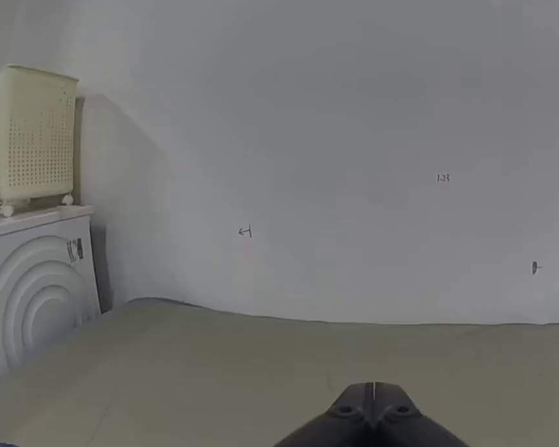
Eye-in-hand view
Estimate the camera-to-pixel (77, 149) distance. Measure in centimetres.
Roughly 141 cm.
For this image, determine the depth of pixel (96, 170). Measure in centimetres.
It's 140 cm away.
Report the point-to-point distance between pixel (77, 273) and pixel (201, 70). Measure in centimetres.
Close to 82 cm.
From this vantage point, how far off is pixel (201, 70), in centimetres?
Depth: 122 cm.
